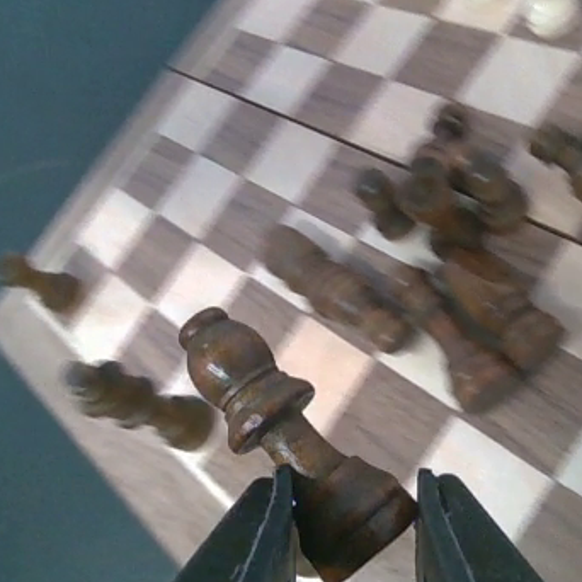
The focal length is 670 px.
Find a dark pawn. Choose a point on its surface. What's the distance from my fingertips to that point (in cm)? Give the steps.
Where the fingertips would meet: pixel (356, 512), depth: about 9.6 cm
Dark pawn: pixel (118, 397), depth: about 18.2 cm
Forward = object depth - fingertip depth = 18.2 - 9.6 = 8.6 cm
Right of the fingertips: about -6.2 cm
Down from the fingertips: about -0.2 cm
Total distance = sqrt(forward^2 + right^2 + down^2) = sqrt(8.6^2 + (-6.2)^2 + (-0.2)^2) = 10.6 cm
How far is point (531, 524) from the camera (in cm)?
16.2
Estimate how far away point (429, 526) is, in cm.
7.7
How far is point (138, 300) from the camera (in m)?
0.256
